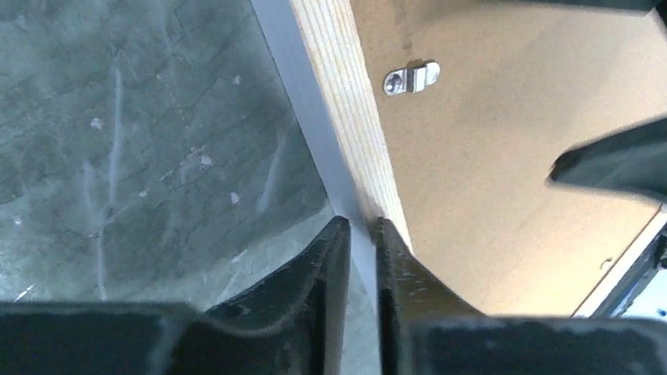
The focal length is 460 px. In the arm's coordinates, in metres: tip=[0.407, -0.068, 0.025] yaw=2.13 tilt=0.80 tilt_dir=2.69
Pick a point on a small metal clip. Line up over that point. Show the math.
Small metal clip: at (410, 78)
Spot straight below the gripper: (333, 204)
Offset right in the image ≈ 0.024 m
Offset up in the image ≈ 0.043 m
Image right, in the arm's axes = (cos(yaw), sin(yaw)) = (cos(2.13), sin(2.13)) = (-0.531, 0.848)
Image up, in the arm's axes = (-sin(yaw), cos(yaw)) = (-0.848, -0.531)
Move = offset right × image right + offset up × image up = 0.024 × (-0.531, 0.848) + 0.043 × (-0.848, -0.531) = (-0.049, -0.002) m
Target = tip + move = (0.407, -0.068) + (-0.049, -0.002) = (0.358, -0.070) m
Length of the move = √((-0.049)² + (-0.002)²) = 0.049 m
Lined up already (within 0.02 m)? 0.049 ≥ 0.02, so no
